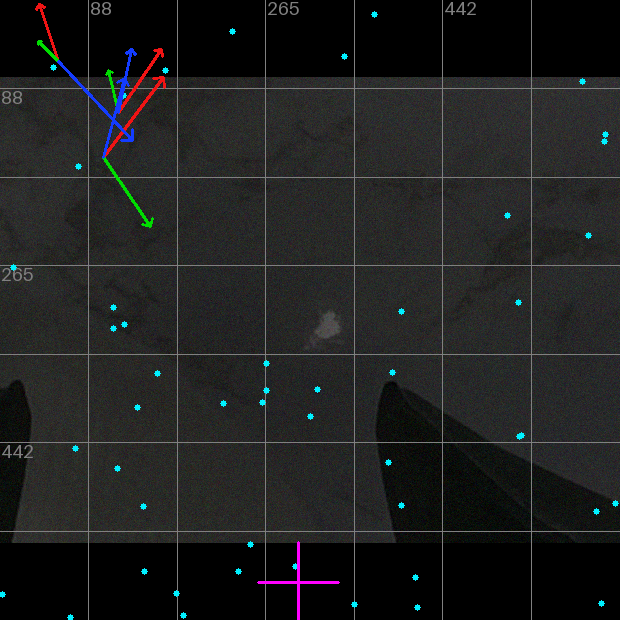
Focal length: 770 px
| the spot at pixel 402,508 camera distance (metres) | 0.14 |
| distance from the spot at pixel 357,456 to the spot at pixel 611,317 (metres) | 0.07 |
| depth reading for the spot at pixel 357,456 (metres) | 0.21 |
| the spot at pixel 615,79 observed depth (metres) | 0.22 |
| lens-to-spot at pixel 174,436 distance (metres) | 0.22 |
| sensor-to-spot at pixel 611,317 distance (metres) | 0.21 |
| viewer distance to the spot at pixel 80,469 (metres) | 0.21 |
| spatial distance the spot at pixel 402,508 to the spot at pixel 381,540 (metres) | 0.07 |
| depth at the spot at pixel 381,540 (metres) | 0.20 |
